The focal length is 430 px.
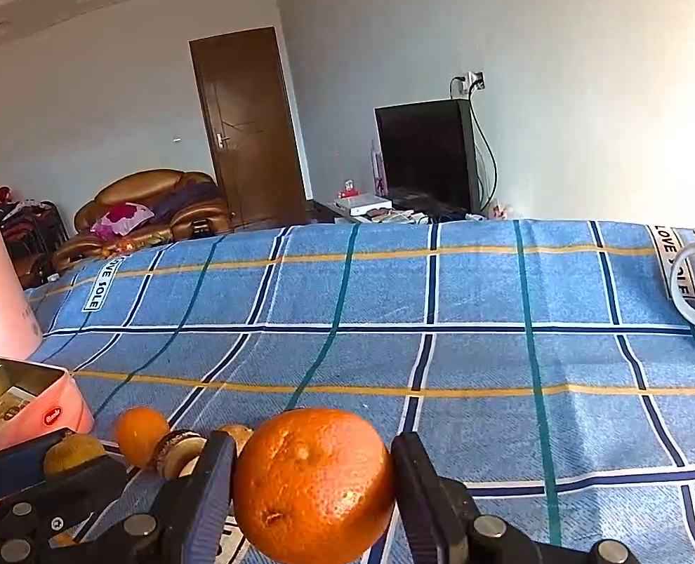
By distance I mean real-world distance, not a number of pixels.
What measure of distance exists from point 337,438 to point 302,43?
4078 mm

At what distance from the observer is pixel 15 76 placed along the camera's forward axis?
3071 mm

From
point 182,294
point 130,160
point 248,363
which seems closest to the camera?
point 248,363

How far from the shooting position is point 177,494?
0.080 meters

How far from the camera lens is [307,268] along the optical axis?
1.326ft

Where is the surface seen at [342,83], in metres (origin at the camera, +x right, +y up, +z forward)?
(-0.009, 1.458, 2.918)

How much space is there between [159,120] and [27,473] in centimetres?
444.7

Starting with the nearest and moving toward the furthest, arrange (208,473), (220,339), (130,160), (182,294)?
(208,473), (220,339), (182,294), (130,160)

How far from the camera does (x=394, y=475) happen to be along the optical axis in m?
0.101

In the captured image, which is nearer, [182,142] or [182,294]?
[182,294]

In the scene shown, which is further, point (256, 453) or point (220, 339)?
point (220, 339)

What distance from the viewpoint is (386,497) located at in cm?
9.8

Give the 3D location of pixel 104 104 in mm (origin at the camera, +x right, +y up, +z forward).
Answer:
(-2350, 1859, 3556)

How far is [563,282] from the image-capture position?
1.084ft

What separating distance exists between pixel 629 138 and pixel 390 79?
1.533m

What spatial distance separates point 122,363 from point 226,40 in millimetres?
4506

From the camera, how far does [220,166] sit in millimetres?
4273

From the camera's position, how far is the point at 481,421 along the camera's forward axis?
231 mm

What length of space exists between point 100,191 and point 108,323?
4.111 meters

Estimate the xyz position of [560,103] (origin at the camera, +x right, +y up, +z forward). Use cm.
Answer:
(68.8, 58.7, 118.4)

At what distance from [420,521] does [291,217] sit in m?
4.601

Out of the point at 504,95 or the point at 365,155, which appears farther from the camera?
the point at 365,155

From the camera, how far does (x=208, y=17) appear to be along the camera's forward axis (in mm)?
3682
